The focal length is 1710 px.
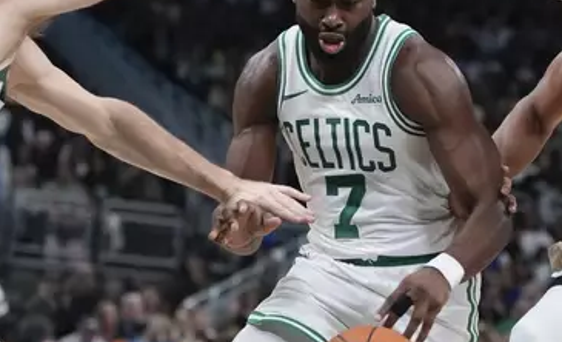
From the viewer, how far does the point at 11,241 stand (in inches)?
564

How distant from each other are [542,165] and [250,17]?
372 centimetres

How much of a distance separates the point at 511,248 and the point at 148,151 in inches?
370

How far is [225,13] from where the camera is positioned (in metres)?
18.0

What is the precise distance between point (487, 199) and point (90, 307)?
757 centimetres

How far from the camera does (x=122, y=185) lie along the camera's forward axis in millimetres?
15542

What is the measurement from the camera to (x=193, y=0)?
18.5 m

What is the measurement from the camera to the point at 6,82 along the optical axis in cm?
567

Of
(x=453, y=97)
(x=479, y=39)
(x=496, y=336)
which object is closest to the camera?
(x=453, y=97)

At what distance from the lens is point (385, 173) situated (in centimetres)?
594

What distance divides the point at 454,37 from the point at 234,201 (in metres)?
12.8

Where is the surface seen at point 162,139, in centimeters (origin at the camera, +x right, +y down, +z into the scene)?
(-40, -11, 573)

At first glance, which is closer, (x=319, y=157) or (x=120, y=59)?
(x=319, y=157)

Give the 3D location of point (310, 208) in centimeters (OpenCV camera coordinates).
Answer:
(11, 14, 614)

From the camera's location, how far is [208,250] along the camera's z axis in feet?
49.3

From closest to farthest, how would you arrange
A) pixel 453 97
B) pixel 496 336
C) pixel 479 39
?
pixel 453 97
pixel 496 336
pixel 479 39

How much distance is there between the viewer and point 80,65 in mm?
17509

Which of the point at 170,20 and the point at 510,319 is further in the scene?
the point at 170,20

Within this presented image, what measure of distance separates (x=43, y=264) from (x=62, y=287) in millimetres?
1039

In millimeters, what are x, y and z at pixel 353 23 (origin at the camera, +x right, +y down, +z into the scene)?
(247, -503, 5825)

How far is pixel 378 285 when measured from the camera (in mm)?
5865

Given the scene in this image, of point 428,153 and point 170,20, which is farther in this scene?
point 170,20

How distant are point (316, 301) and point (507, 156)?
1071 millimetres
